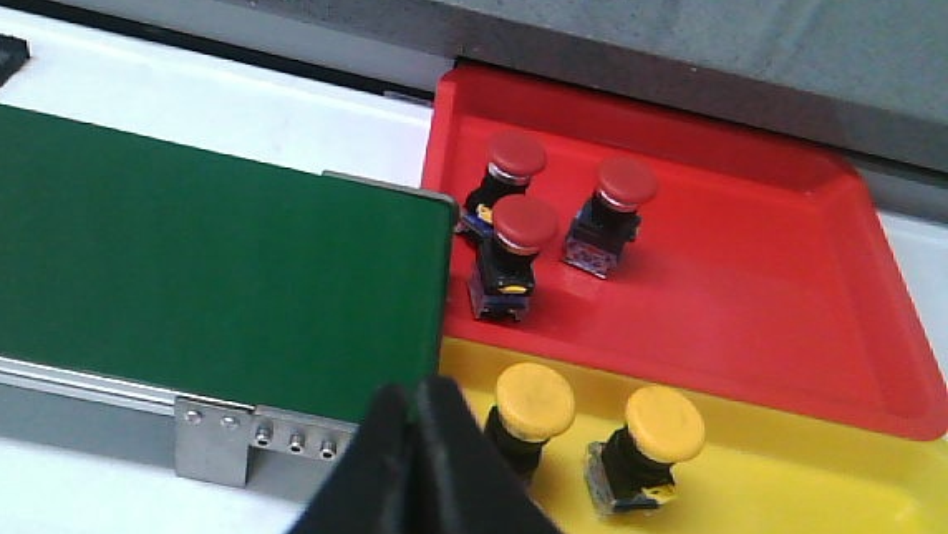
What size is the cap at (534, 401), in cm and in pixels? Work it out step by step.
Actual span ≈ 3.6 cm
Endpoints: (496, 401), (574, 401)
Span in the image = 574 − 496 = 78 px
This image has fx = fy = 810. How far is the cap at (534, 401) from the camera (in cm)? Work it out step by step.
Depth = focal length × actual span / span in the image = 810 × 3.6 / 78 = 37.4 cm
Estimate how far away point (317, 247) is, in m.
0.416
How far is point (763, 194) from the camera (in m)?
0.628
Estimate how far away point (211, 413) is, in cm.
35.2
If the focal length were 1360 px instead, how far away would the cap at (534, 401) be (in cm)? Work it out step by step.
Depth = focal length × actual span / span in the image = 1360 × 3.6 / 78 = 62.8 cm
